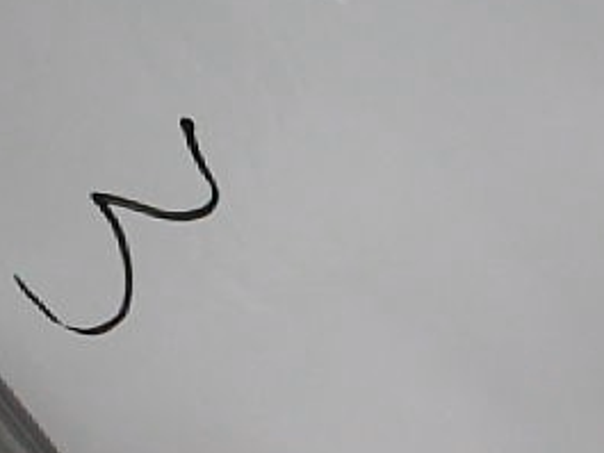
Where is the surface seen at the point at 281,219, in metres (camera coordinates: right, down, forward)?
(-0.006, -0.002, 0.328)

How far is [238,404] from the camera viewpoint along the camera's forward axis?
33.4 cm

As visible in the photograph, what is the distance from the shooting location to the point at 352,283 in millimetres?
315

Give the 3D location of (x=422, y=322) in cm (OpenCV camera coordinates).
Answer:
(3.3, 2.6, 30.2)

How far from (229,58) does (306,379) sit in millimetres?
100

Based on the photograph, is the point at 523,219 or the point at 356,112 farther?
the point at 356,112

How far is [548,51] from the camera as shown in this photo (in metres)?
0.28

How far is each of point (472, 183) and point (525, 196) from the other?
0.01 metres

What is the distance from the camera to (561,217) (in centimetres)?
28.0

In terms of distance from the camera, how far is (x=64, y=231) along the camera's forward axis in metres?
0.37

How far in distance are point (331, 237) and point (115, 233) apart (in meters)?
0.08

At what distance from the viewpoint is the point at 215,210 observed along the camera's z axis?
1.119 feet

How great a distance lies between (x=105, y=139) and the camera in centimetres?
36.2

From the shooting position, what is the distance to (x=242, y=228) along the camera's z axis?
335 millimetres

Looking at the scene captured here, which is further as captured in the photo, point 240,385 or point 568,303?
point 240,385

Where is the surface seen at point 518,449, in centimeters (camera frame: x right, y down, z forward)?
(5.7, 5.8, 28.8)

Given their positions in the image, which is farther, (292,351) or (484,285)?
(292,351)

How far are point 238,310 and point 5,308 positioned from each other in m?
0.09

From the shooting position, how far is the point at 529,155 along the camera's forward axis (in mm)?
285

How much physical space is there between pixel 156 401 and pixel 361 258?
85 mm

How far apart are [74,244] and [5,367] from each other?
49 millimetres
